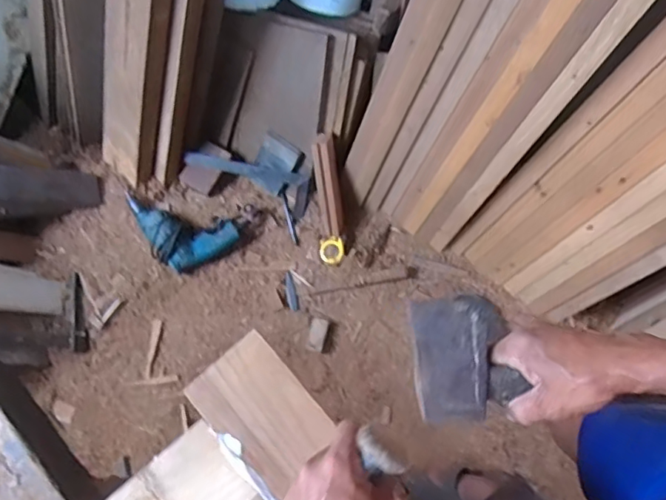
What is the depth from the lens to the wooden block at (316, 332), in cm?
132.0
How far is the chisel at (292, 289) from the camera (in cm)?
134.1
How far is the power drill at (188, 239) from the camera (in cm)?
128.3
